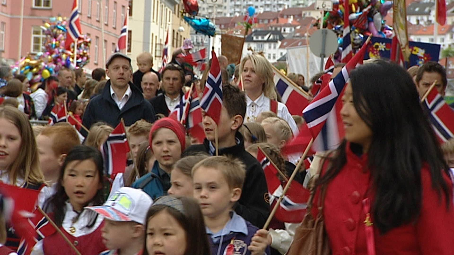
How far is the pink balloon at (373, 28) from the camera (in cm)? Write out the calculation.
Endpoints: (369, 22), (376, 36)
True span ≈ 26.7 cm
Span in the image = √((376 - 369)² + (36 - 22)²) = 16 px
Focal length ≈ 990 px
Depth = focal length · true span / span in the image = 990 · 26.7 / 16 = 1652.1 cm
